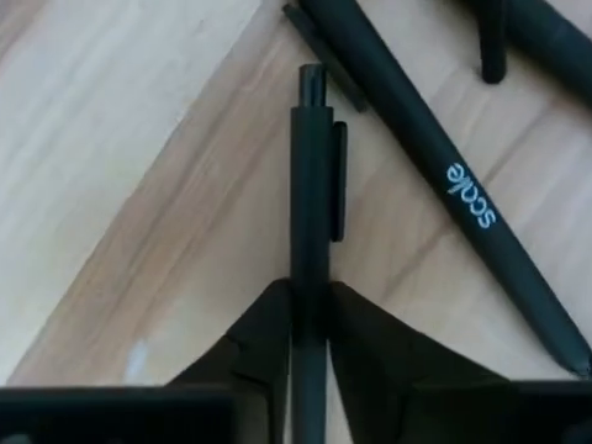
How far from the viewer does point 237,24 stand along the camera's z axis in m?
0.064

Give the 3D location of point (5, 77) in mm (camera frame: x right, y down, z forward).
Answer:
(-50, -25, 65)

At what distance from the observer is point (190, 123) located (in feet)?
0.223

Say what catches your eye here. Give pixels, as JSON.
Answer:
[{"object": "printed pen", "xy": [448, 185]}]

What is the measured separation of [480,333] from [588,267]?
2.3cm

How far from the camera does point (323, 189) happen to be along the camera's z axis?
7.7 centimetres

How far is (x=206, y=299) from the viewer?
0.079m

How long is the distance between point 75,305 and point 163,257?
0.073ft

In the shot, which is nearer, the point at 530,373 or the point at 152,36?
the point at 152,36

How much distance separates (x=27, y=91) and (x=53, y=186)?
1.7 centimetres

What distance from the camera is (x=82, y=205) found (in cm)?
7.2

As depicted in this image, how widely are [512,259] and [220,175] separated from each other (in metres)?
0.056

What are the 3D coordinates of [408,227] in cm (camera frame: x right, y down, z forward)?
(2.1, 0.1, 7.6)

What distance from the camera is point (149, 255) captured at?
75 millimetres

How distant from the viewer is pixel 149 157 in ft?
0.228

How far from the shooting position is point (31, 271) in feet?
0.248
